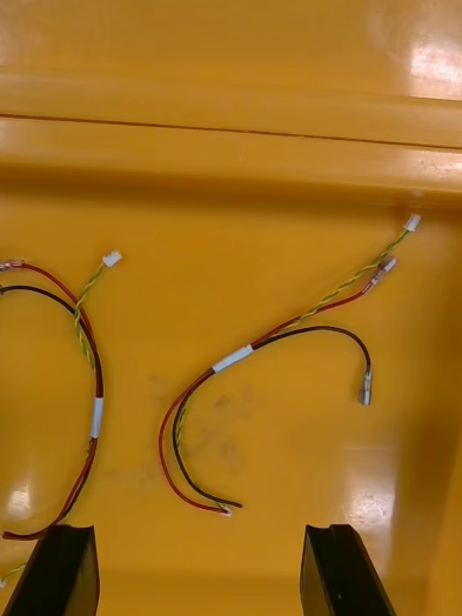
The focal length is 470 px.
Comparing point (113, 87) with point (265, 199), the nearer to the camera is point (113, 87).
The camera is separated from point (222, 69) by 8.3in.
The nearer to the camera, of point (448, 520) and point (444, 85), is point (444, 85).
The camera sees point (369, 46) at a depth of 8.5in.
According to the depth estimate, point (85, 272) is 9.0in from the camera.
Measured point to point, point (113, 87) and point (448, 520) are 11.3in apart.
